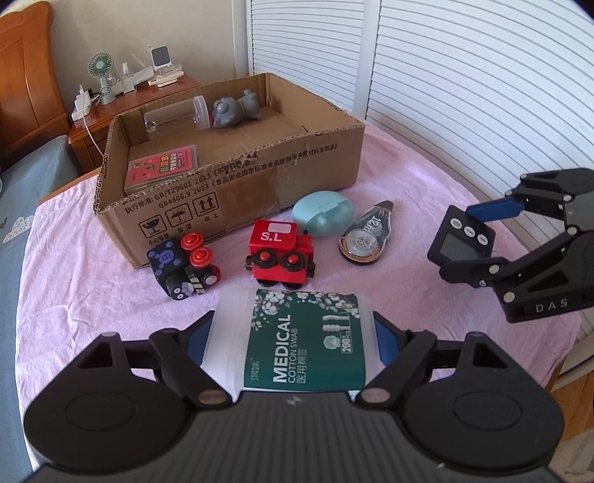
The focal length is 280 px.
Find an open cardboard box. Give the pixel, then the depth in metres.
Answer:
(237, 196), 0.230 metres

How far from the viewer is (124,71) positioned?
705 mm

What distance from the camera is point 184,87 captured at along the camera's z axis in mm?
755

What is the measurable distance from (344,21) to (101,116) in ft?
2.591

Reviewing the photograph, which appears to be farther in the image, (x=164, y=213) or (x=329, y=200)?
(x=329, y=200)

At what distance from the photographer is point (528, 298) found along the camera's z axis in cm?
10.4

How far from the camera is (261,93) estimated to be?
0.404 m

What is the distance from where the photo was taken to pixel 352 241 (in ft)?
0.784

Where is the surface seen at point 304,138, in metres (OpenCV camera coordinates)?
(0.009, -0.093, 0.220)

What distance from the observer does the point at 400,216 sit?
275 millimetres

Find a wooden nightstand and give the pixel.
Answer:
(167,89)

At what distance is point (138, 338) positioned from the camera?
0.189m

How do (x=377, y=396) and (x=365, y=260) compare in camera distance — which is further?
(x=365, y=260)

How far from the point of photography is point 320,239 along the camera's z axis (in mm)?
252

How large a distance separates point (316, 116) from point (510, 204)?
0.241 meters

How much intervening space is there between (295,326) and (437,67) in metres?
0.558

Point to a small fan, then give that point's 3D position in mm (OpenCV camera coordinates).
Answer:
(100, 74), at (-697, -629, 659)

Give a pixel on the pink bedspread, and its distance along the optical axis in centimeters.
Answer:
[74,268], 22.7 centimeters

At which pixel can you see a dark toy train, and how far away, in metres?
(182, 263), 0.200 metres

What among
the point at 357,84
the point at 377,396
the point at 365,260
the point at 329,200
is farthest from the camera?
the point at 357,84

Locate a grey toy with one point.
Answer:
(235, 109)

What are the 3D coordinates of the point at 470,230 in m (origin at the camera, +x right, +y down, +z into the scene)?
(0.150, -0.017, 0.200)

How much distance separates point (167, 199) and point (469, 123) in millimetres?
525
